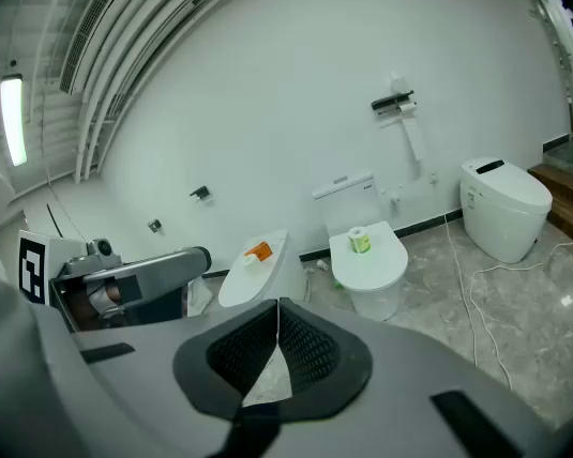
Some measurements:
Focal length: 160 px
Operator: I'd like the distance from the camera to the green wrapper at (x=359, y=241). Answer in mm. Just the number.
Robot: 766
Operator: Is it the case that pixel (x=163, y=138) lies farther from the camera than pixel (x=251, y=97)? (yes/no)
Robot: Yes
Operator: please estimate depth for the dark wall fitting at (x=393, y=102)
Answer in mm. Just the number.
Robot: 804
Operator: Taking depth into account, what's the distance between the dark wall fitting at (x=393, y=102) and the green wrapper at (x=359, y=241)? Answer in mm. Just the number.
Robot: 984
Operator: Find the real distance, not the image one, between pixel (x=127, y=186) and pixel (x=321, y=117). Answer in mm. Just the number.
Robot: 2778
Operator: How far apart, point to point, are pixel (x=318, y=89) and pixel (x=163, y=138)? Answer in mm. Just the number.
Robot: 1604
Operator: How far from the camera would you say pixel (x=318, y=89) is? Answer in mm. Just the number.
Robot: 901
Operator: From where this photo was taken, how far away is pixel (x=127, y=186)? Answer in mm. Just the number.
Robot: 1775
